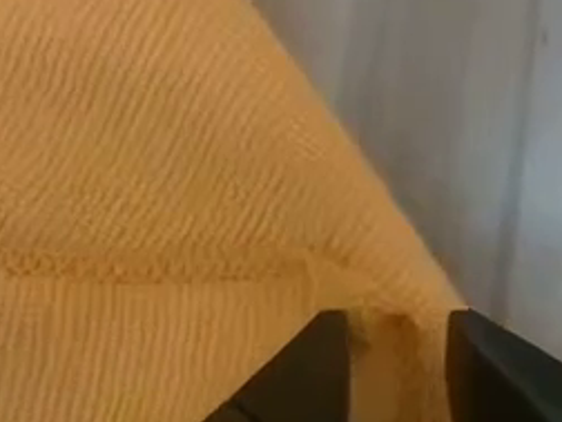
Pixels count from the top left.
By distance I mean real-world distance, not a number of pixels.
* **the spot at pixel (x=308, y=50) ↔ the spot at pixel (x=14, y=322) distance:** 0.070 meters.
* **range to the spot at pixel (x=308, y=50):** 0.134 meters.
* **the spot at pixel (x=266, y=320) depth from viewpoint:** 0.121 meters.
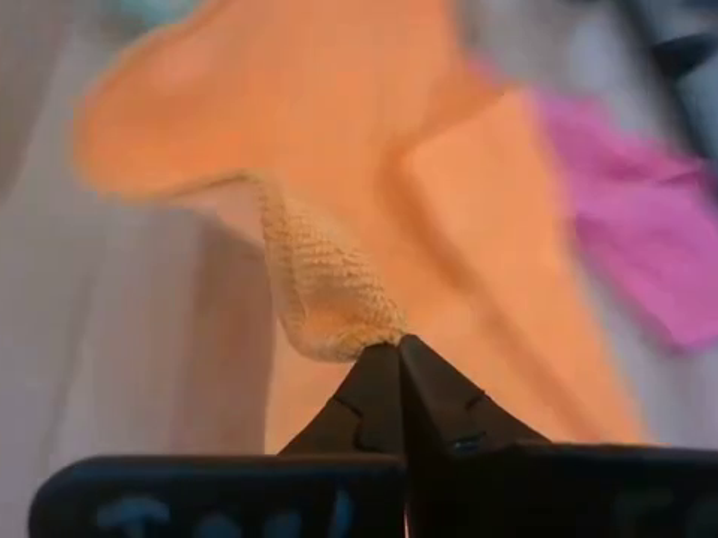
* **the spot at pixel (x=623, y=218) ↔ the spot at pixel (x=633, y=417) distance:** 0.133 meters.
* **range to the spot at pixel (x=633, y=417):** 0.296 meters.
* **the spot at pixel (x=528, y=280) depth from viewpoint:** 0.308 meters.
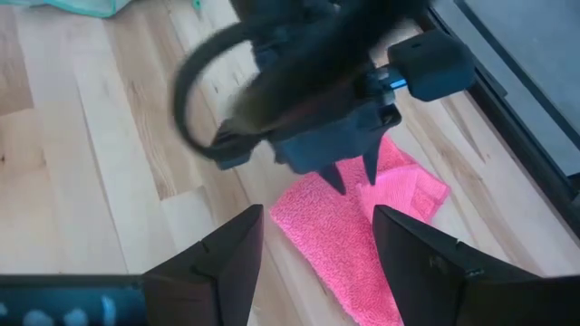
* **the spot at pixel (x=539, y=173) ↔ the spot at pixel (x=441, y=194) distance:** 0.131 meters.
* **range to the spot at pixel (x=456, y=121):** 0.368 meters.
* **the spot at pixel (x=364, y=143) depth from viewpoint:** 0.160 meters.
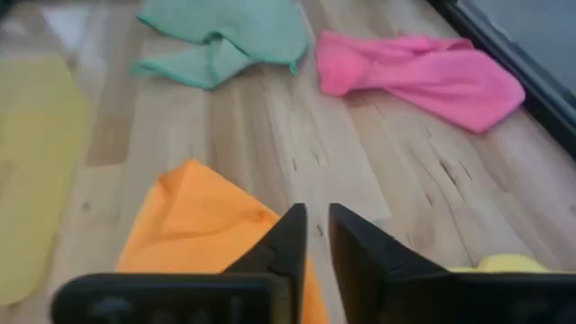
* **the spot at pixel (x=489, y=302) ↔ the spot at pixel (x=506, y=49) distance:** 0.502 meters.
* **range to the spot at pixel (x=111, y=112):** 0.365 meters.
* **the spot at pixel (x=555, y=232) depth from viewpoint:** 0.275 meters.
